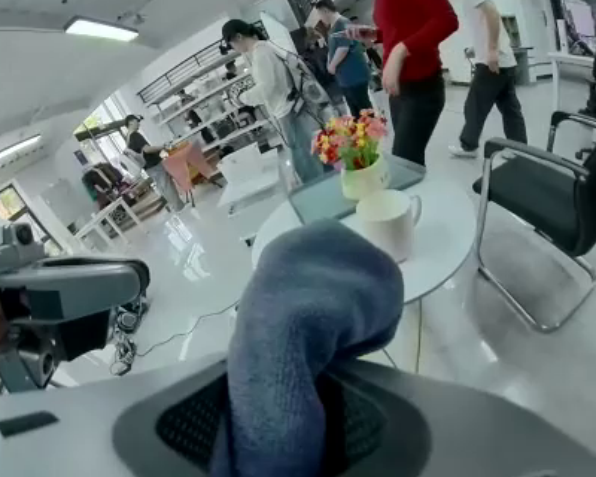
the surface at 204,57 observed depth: 3.41 metres
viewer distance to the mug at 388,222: 0.31 metres
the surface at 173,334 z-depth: 1.30 metres
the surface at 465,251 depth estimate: 0.32 metres
